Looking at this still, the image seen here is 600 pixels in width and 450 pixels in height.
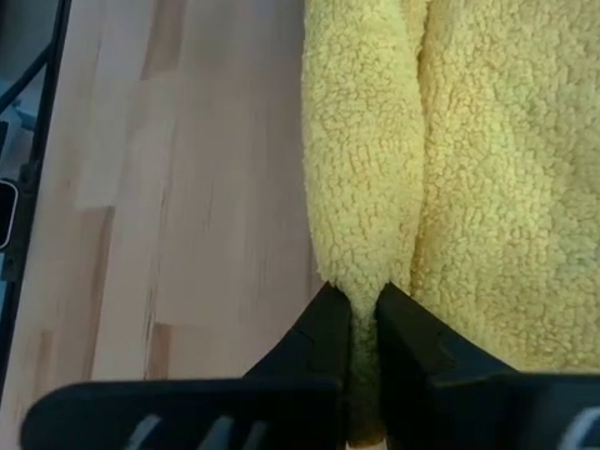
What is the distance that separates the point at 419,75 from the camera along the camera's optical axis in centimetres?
11.9

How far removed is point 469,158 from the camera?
10.7cm

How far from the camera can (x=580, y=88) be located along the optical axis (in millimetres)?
98

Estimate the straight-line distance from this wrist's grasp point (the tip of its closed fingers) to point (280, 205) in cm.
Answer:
4.8

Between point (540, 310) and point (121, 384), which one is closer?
point (121, 384)

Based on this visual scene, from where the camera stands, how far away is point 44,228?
0.25 meters

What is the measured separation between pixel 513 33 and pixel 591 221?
56 millimetres

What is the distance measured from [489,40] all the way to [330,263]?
0.08m

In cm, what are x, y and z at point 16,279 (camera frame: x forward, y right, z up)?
(25.3, -17.2, -3.3)

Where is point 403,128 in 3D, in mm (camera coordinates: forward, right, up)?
(106, 27, 26)

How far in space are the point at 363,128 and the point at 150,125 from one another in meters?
0.13

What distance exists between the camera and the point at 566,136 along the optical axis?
9.8 centimetres

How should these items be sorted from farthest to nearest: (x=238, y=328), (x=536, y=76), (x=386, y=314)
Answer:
(x=238, y=328), (x=536, y=76), (x=386, y=314)

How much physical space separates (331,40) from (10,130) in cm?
26.5

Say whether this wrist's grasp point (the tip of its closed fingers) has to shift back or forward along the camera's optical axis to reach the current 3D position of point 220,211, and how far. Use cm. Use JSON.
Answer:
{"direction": "forward", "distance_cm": 5.1}

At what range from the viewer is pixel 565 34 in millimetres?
102

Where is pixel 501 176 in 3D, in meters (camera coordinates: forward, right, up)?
(0.103, 0.053, 0.013)

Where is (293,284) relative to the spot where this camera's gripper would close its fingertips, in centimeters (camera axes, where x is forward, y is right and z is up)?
(2.4, -1.9, 0.0)

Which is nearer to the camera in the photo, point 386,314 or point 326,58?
point 386,314

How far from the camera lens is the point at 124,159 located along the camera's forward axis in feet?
0.68

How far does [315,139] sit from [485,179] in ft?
0.15

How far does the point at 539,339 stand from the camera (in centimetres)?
9.3

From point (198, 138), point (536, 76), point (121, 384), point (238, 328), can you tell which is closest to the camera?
point (121, 384)

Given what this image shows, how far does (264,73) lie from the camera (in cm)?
16.0

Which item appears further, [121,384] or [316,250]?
[316,250]

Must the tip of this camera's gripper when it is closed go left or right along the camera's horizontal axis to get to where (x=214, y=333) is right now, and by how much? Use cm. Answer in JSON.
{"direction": "left", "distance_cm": 4.7}

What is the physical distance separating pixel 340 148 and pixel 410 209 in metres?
0.02
